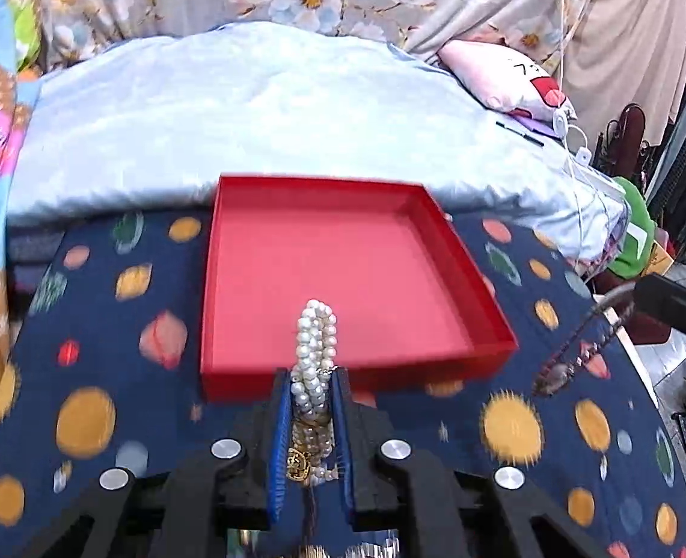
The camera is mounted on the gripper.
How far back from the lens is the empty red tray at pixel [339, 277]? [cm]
36.2 centimetres
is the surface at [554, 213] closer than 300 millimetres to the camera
no
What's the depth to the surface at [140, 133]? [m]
0.432 metres
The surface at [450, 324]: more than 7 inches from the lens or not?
yes
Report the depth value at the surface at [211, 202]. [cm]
39.3 centimetres
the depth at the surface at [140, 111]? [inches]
18.9 inches
